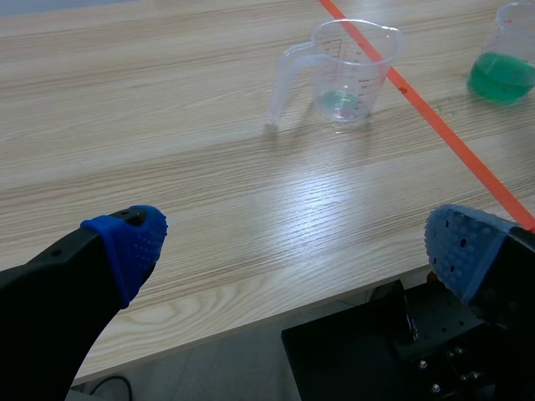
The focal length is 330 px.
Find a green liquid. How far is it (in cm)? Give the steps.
Location: (502, 78)
Edges: (496, 100), (509, 55)
Apparent span = √((509 − 496)² + (100 − 55)²) = 47 px
Physical span ≈ 5.5 cm
Depth = focal length × physical span / apparent span = 330 × 5.5 / 47 = 38.6 cm
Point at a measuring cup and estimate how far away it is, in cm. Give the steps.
Location: (349, 74)
Edges: (334, 20), (334, 120)
Apparent span = 120 − 20 = 100 px
Physical span ≈ 11.0 cm
Depth = focal length × physical span / apparent span = 330 × 11.0 / 100 = 36.3 cm
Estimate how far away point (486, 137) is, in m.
0.39
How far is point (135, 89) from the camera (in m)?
0.43
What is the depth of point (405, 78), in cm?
45.0
